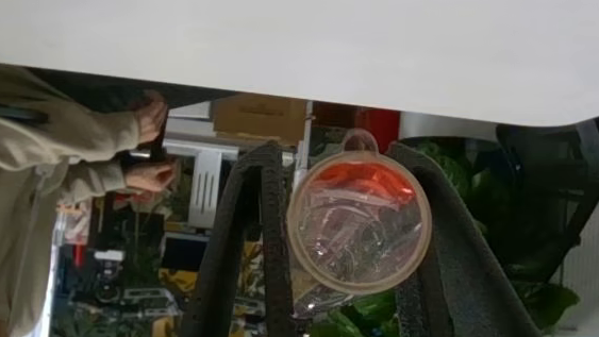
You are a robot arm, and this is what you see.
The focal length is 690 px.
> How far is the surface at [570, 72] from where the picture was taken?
14.6 in
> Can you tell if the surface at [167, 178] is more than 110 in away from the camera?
No
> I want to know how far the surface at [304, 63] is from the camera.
15.9 in
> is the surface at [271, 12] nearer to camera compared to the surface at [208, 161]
Yes
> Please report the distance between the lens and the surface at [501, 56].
14.0 in
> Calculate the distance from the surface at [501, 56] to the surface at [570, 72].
1.8 in
